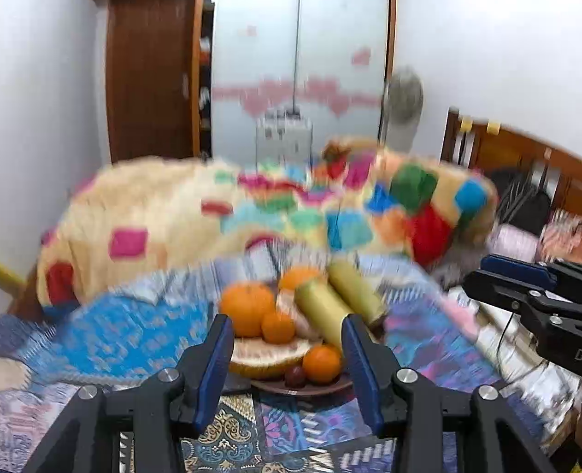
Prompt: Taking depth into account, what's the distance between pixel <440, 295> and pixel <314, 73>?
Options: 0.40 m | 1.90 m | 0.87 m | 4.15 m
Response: 1.90 m

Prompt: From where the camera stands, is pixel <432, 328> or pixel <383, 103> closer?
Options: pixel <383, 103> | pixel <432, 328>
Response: pixel <432, 328>

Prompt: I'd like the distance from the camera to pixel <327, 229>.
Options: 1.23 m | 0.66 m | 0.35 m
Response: 0.66 m

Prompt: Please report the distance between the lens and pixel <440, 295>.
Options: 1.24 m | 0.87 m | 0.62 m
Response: 0.62 m

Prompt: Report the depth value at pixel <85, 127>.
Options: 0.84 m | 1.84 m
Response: 1.84 m

